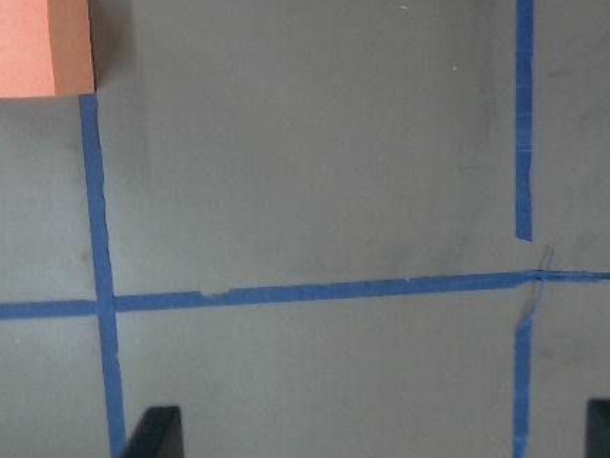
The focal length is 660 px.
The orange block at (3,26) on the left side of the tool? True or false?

True

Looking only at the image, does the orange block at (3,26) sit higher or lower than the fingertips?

Higher

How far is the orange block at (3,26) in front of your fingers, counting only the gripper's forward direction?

About 14.6 centimetres

